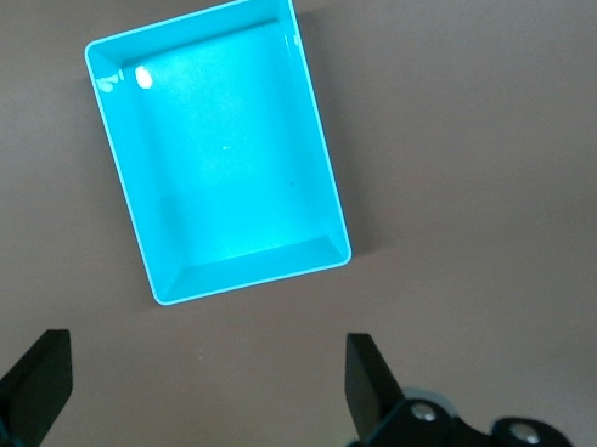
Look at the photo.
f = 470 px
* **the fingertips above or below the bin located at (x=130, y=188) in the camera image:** below
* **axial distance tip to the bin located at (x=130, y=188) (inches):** 15.8
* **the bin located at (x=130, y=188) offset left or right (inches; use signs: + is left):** 4.7
